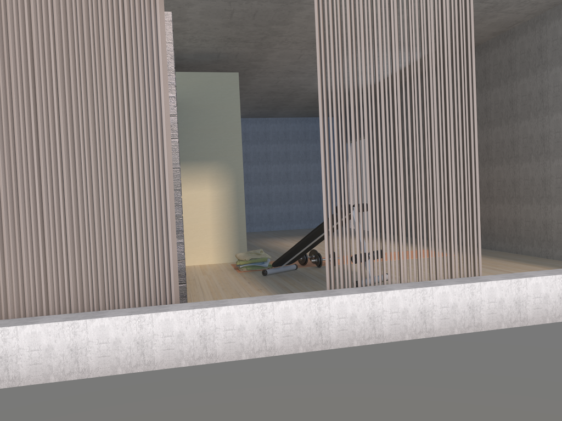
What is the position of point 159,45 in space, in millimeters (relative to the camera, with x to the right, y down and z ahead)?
(-697, -950, 2803)

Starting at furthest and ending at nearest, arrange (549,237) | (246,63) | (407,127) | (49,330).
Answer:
(407,127)
(246,63)
(549,237)
(49,330)

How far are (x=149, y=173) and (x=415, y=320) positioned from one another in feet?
5.98

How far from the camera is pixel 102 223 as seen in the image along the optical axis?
2.75 m

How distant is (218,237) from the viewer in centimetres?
643

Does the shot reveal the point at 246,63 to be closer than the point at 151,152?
No

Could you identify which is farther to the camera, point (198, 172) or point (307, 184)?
point (307, 184)

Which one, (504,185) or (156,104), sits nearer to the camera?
(156,104)

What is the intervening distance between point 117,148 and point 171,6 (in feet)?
8.54

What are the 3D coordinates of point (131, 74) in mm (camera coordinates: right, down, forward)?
(-854, -775, 2778)

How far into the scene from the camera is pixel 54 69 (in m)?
2.68

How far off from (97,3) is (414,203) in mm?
6784

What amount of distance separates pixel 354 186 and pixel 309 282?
1909 millimetres

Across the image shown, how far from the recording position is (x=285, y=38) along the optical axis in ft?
19.4

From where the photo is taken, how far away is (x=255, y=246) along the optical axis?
8419 millimetres

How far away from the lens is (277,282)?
4.86m

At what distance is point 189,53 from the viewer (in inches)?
250

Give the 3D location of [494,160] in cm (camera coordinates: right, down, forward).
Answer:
(280, -65, 637)

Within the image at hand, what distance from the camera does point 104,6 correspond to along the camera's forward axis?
2731 mm

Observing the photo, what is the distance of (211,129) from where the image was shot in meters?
6.38

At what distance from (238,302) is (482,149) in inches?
198

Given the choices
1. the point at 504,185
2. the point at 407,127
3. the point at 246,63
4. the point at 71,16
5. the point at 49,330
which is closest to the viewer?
the point at 49,330

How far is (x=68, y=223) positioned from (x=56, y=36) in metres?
1.04
